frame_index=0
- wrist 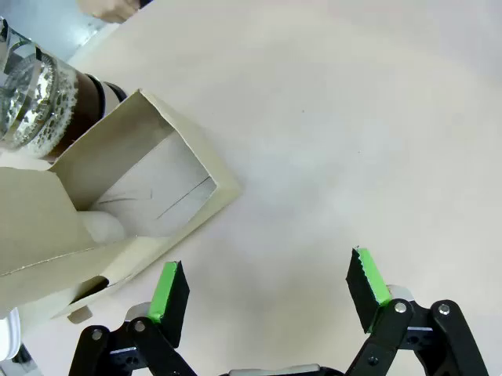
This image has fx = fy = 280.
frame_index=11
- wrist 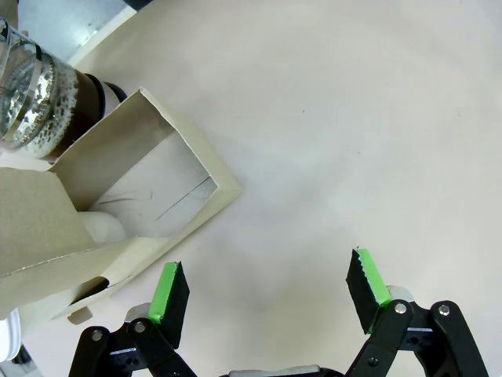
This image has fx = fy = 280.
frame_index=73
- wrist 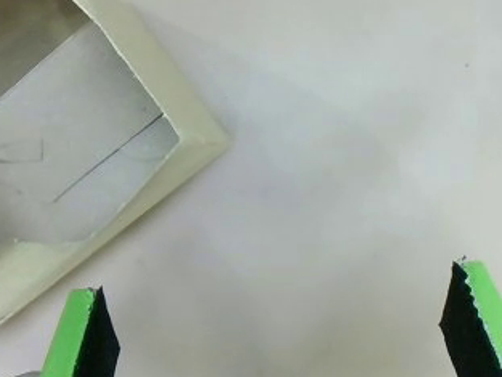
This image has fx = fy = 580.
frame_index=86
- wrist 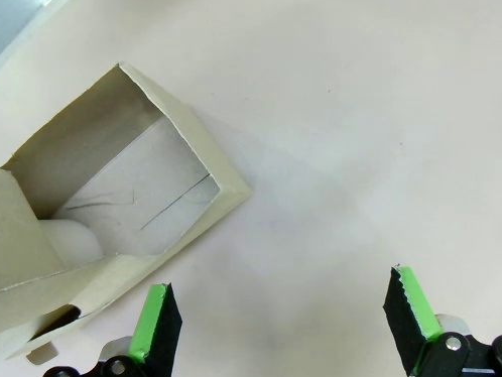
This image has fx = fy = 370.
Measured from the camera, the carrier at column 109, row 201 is 26.0 cm away.
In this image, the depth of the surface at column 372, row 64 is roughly 23.4 cm.
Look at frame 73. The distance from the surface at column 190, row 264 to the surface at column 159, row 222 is 2.2 cm.
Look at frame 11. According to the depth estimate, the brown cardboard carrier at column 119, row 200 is 25.9 cm from the camera.
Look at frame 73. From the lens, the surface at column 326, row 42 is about 23.5 cm away.
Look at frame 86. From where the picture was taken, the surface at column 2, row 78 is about 29.2 cm away.
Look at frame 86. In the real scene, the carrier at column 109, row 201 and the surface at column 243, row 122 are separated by 11.5 cm, point to point.
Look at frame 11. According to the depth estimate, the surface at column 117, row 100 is 25.3 cm from the camera.
